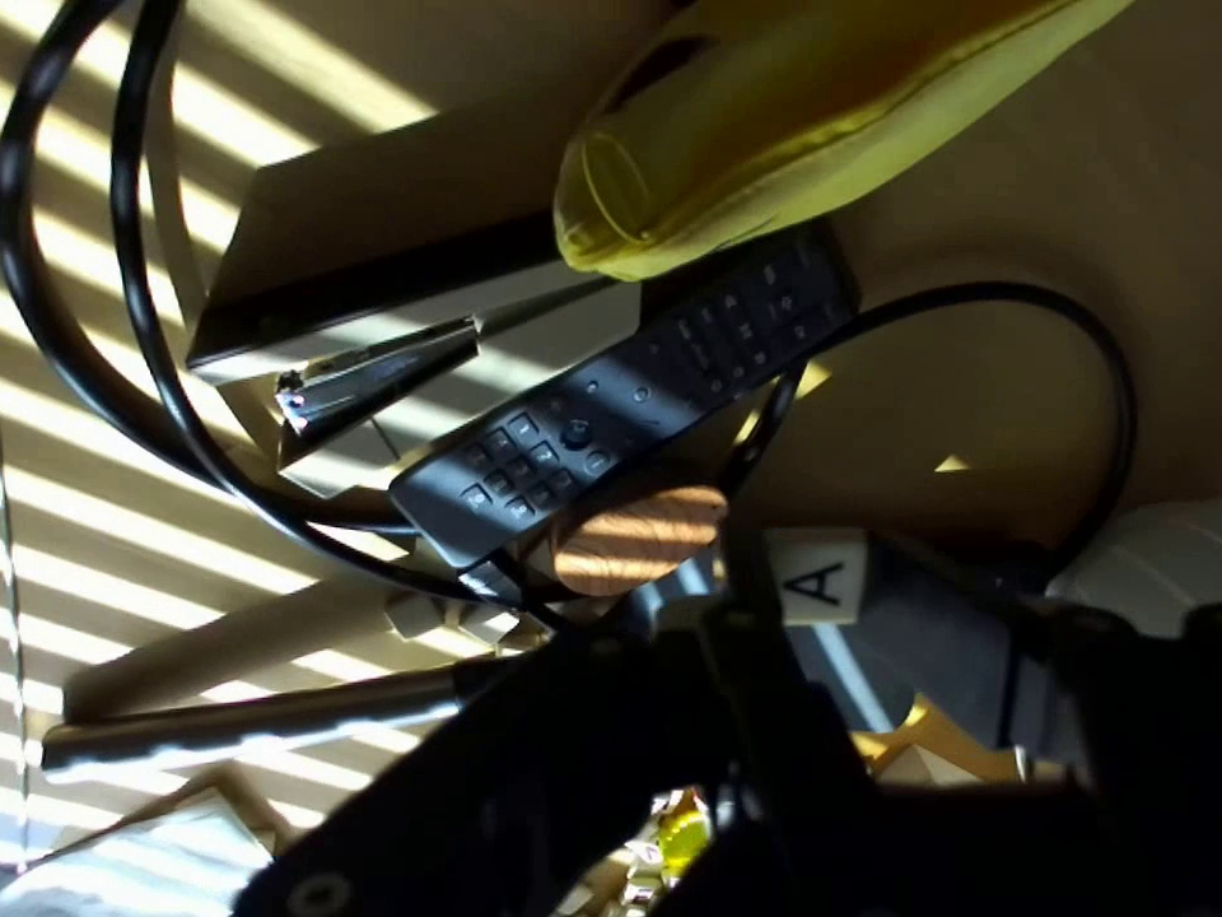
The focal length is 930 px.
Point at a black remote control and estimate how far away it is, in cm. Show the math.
Location: (578, 428)
Opposite edges: (416, 525), (838, 254)
Size in the image = sqrt((838 - 416)^2 + (525 - 254)^2) = 502 px
Physical size ≈ 17.5 cm
Distance from the camera = focal length * physical size / size in the image = 930 * 17.5 / 502 = 32.4 cm
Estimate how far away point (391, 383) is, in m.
0.302
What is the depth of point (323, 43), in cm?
27.2
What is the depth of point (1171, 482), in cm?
44.7
